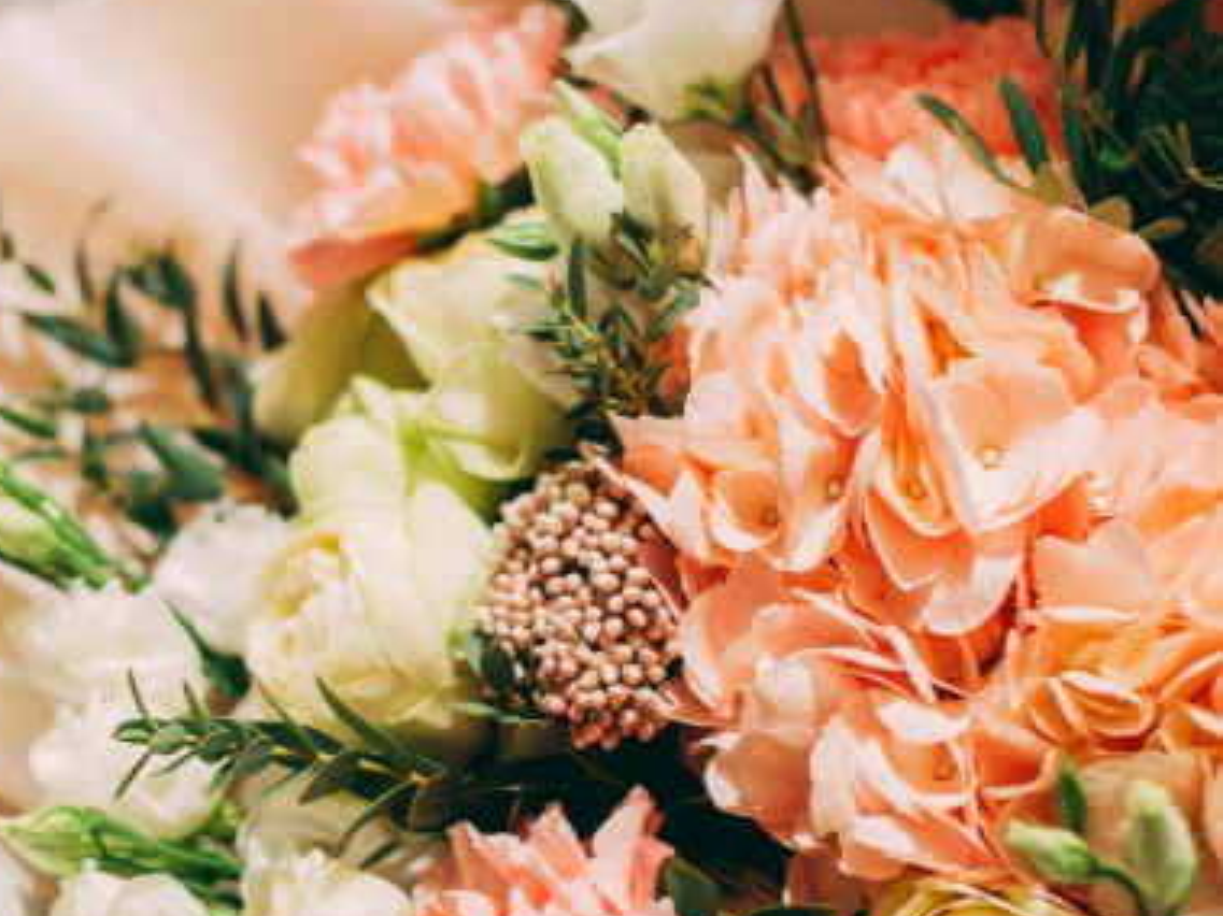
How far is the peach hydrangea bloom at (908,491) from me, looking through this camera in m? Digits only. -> 0.438
